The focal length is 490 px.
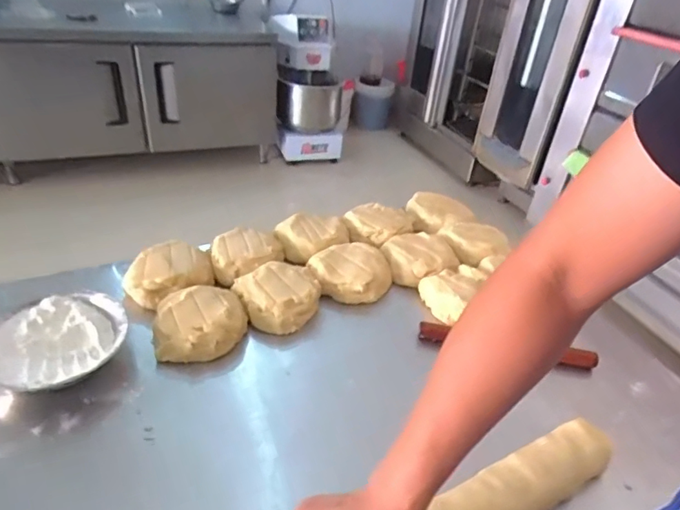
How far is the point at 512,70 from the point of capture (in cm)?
258.0

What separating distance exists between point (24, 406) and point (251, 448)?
0.302m

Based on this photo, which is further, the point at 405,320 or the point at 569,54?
the point at 569,54

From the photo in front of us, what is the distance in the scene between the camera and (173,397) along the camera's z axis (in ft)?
2.184

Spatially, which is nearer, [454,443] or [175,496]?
[454,443]

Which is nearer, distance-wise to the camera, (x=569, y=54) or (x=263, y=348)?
(x=263, y=348)

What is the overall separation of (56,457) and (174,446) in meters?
0.131

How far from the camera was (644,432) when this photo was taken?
64.1cm

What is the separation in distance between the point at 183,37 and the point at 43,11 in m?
0.615

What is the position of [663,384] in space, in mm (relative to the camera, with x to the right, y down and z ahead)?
(504, 201, 743)

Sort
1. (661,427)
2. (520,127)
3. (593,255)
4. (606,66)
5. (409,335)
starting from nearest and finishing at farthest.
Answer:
(593,255) → (661,427) → (409,335) → (606,66) → (520,127)

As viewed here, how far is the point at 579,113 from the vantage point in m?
2.042

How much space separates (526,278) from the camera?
1.275 ft

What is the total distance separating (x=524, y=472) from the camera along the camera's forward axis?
1.828ft

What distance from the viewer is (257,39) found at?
2664 mm

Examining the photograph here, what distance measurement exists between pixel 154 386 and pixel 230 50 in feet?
7.717

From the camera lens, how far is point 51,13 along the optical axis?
2.228m

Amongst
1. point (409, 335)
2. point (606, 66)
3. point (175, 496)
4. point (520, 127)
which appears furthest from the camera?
point (520, 127)

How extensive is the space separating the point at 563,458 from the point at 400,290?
39.0cm

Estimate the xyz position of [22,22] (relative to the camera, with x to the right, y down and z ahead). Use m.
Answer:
(-1.376, -1.005, 2.187)

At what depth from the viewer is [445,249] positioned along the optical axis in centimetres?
94.2

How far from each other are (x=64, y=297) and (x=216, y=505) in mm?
401

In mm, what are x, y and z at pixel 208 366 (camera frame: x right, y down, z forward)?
(-198, 168, 734)
